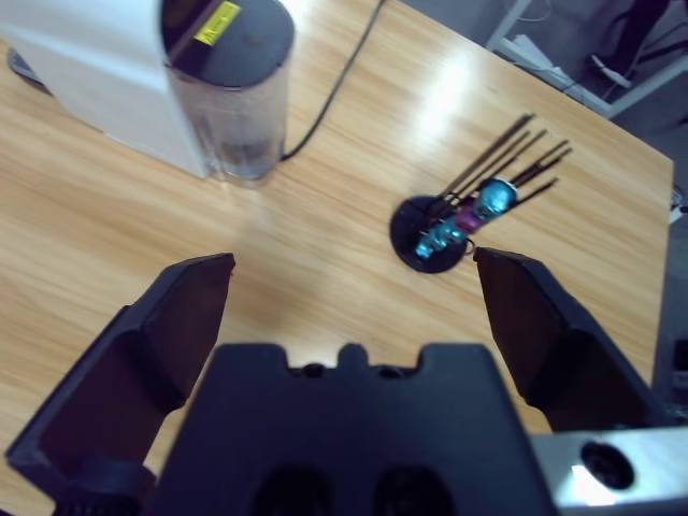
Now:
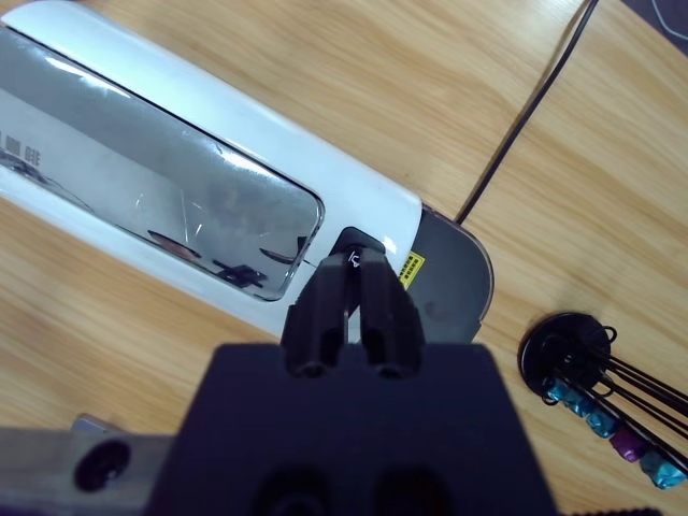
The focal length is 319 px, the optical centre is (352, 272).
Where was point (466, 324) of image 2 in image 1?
[278, 51]
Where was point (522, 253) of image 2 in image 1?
[373, 150]
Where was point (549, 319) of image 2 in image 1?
[408, 202]
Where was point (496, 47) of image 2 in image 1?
[323, 21]
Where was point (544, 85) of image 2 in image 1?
[360, 42]
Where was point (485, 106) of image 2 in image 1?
[322, 53]
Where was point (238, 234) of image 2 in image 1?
out of view
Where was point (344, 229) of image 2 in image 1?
out of view
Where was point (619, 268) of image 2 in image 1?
[452, 163]
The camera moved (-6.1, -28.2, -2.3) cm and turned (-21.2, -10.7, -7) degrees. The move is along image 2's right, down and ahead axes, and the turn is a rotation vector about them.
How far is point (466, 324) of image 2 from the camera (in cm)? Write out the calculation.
Same point in image 1: (278, 51)
Lens distortion: small
Without the rotation = (278, 51) rotated by (21.2, 10.7, 7) degrees = (368, -197)
Shift in y = -197 - 324 = -521 px
Pixels from centre = -197 - 272 = -469 px
Depth = (focal length * move down - pixels from centre * move ahead) / shift = (319 * (-28.2) - (-469) * (-2.3)) / (-521) = (-8995.8 - 1078.7) / (-521) = -10074.5 / (-521) = 19.3 cm
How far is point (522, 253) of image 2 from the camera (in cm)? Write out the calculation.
Same point in image 1: (373, 150)
Lens distortion: small
Without the rotation = (373, 150) rotated by (21.2, 10.7, 7) degrees = (477, -17)
Shift in y = -17 - 253 = -270 px
Pixels from centre = -17 - 272 = -289 px
Depth = (focal length * move down - pixels from centre * move ahead) / shift = (319 * (-28.2) - (-289) * (-2.3)) / (-270) = (-8995.8 - 664.7) / (-270) = -9660.5 / (-270) = 35.8 cm
